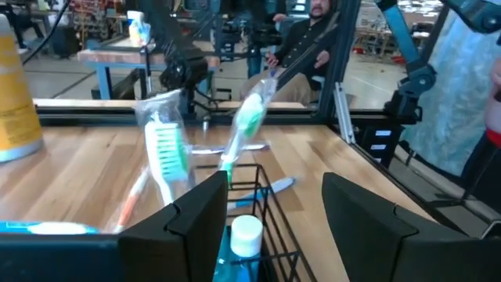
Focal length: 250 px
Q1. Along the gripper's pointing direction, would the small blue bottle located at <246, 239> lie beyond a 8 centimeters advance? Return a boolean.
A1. false

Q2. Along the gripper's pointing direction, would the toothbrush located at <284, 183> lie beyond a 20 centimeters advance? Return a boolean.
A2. true

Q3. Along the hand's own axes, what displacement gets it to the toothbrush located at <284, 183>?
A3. right by 4.0 centimeters, down by 14.0 centimeters and forward by 25.6 centimeters

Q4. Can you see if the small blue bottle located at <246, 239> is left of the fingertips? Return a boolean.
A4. true

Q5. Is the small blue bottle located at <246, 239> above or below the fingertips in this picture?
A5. below

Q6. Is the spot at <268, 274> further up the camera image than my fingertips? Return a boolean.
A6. false

